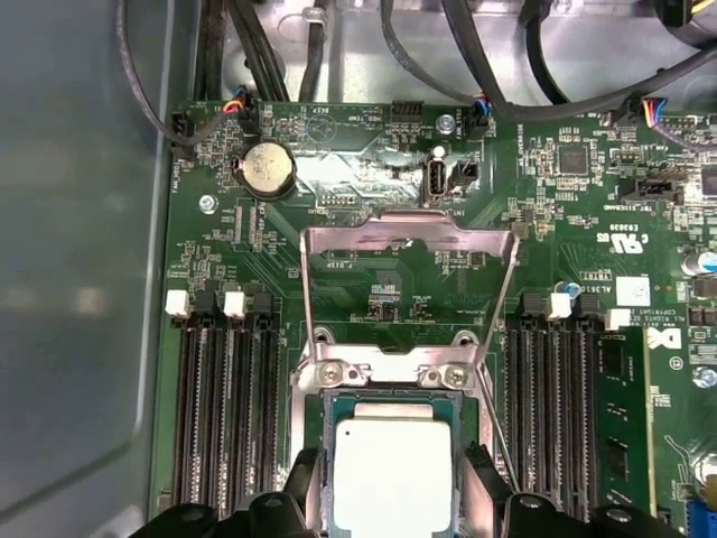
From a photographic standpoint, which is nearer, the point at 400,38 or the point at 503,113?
the point at 503,113

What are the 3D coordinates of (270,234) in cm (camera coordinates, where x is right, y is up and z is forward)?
(-3.4, 1.6, 17.5)

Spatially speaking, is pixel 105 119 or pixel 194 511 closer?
pixel 194 511

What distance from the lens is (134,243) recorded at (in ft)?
0.52

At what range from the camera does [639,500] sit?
13.9 cm

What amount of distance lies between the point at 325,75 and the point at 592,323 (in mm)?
151

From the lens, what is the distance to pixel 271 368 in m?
0.17

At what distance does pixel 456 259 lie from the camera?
0.17 meters

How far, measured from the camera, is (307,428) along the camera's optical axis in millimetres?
167

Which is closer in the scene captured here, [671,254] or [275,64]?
[671,254]

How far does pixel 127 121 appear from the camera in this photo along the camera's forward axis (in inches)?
5.91

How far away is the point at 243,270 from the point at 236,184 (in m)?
0.04

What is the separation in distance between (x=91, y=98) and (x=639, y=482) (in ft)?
0.68

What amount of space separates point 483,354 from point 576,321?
0.04 metres

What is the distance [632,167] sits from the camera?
0.18m

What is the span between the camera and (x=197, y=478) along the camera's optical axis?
0.537 ft

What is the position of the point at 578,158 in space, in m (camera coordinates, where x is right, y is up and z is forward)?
(0.090, 0.047, 0.179)

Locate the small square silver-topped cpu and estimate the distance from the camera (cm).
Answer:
[392, 472], 15.9 cm
